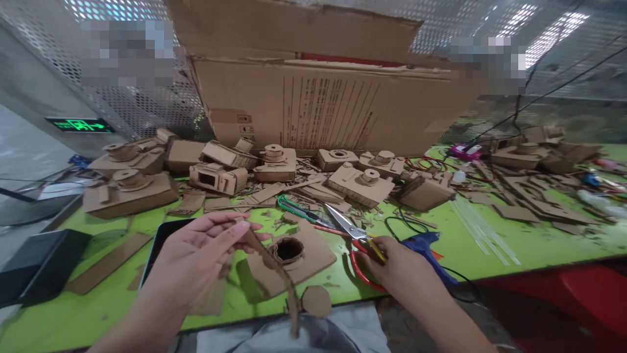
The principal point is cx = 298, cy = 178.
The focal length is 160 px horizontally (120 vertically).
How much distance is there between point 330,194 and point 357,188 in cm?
7.5

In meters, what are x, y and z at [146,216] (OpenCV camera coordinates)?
(-0.336, 0.110, 0.350)

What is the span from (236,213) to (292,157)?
0.31 m

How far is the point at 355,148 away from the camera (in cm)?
55.7

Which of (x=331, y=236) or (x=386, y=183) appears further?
(x=386, y=183)

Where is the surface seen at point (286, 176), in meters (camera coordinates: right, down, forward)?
(-0.034, -0.006, 0.442)

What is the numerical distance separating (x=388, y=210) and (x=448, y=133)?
76.1 centimetres

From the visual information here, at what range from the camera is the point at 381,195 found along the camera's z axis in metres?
0.40

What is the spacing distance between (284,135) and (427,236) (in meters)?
0.50

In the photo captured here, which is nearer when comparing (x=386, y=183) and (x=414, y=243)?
(x=414, y=243)

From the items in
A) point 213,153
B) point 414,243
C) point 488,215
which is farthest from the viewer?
point 488,215

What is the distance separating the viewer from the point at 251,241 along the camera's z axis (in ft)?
0.65

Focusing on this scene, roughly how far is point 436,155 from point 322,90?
2.066 feet

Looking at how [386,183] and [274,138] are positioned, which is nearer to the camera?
[386,183]

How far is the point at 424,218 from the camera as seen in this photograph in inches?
16.72

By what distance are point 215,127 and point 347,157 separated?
1.366ft

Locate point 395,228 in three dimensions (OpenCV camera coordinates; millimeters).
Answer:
(237, 161, 387)

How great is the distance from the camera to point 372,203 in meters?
0.40

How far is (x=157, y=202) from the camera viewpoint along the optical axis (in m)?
0.36

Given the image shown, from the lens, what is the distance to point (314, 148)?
1.793ft

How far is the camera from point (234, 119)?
446 mm

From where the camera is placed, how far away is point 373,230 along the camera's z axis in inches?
14.87

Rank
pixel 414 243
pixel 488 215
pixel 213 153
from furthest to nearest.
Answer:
pixel 488 215 > pixel 213 153 > pixel 414 243
